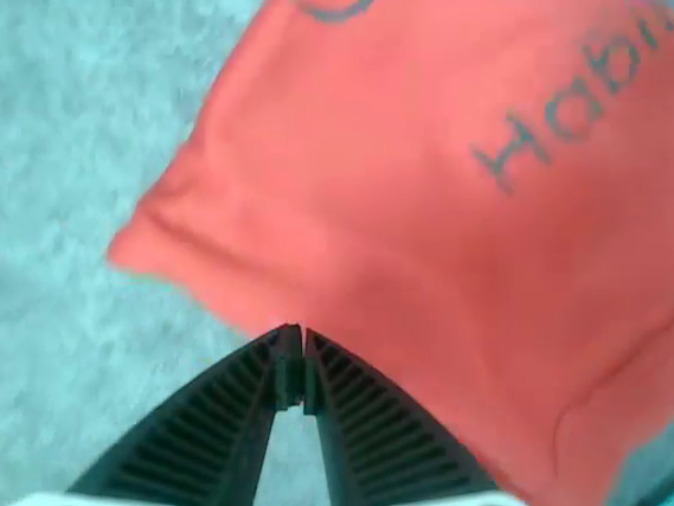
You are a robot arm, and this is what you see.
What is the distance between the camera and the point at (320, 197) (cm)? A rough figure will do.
17 cm from the camera.
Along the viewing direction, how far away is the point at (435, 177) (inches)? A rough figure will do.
It's 7 in away.
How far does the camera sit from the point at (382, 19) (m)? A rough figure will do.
Maybe 0.16 m.
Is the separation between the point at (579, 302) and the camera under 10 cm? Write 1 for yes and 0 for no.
0
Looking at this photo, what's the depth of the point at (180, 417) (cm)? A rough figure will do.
Estimated at 10 cm.
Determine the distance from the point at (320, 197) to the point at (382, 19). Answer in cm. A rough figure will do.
Straight line: 6 cm.
